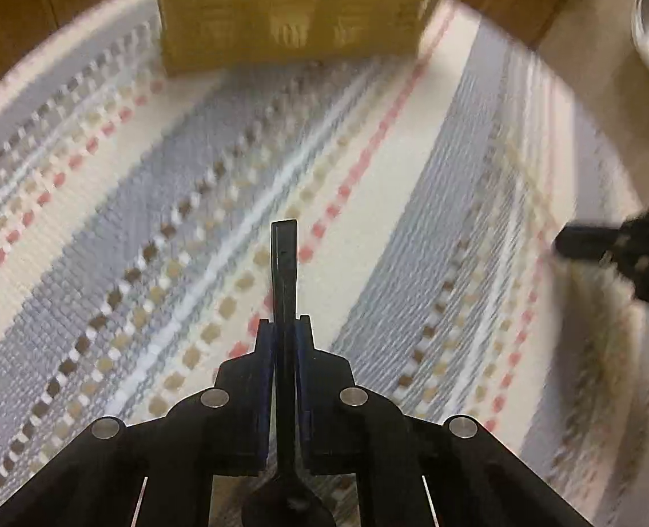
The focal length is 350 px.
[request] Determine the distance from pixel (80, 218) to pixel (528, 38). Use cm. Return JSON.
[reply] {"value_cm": 105.8}
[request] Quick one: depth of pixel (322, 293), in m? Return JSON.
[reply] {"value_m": 0.135}
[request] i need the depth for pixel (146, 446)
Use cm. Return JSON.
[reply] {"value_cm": 6.3}
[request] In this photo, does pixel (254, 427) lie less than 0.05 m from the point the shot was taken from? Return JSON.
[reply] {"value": false}
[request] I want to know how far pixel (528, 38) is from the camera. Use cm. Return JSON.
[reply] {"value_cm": 69.1}
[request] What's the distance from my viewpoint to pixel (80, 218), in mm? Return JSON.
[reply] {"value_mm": 119}
